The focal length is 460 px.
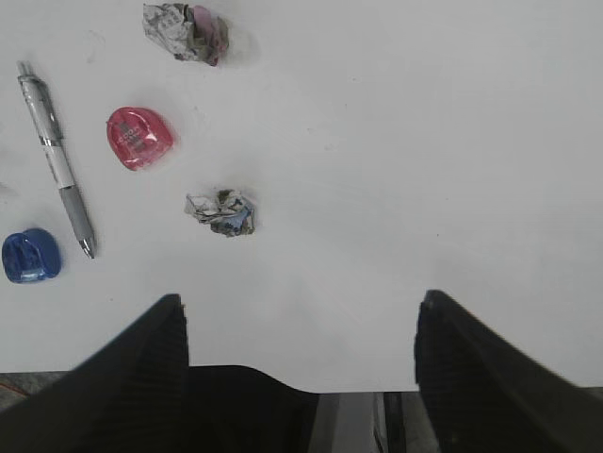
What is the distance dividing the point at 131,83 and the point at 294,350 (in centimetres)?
22.4

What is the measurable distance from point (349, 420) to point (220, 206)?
619 millimetres

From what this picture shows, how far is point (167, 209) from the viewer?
33.9cm

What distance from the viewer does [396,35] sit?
0.960 ft

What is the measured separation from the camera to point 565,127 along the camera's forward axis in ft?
0.940

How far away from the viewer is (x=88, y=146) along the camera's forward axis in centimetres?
34.0

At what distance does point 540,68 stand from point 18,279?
1.275 ft

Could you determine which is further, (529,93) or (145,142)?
(145,142)

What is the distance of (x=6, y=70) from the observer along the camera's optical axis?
339mm

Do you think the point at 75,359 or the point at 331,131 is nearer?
the point at 331,131

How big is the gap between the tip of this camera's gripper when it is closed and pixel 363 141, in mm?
203

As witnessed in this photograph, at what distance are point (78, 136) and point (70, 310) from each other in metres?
0.137

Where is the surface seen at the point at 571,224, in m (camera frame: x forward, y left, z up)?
(0.296, -0.170, -0.010)

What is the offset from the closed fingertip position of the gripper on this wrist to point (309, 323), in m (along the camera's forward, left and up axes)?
(0.216, -0.006, -0.058)

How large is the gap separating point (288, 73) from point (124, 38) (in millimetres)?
117

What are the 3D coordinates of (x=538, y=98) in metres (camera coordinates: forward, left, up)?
(0.286, -0.144, 0.067)

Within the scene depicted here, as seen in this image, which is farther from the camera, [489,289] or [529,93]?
[489,289]

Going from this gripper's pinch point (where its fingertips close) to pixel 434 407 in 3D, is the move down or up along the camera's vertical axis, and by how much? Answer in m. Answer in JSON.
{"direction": "down", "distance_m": 0.020}

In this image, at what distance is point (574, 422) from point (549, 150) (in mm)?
262

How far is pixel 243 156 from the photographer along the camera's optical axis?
1.058 ft

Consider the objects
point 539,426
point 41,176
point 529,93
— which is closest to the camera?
point 539,426

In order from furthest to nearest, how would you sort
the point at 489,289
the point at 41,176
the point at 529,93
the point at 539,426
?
1. the point at 41,176
2. the point at 489,289
3. the point at 529,93
4. the point at 539,426

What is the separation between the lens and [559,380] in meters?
0.078

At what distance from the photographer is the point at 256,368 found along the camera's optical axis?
13.80 inches

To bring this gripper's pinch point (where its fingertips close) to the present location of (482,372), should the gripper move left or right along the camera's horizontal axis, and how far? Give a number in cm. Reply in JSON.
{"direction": "right", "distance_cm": 3.3}

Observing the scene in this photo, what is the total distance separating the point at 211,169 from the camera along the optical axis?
328 millimetres

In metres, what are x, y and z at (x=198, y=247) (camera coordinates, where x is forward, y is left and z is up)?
(0.340, 0.077, -0.029)
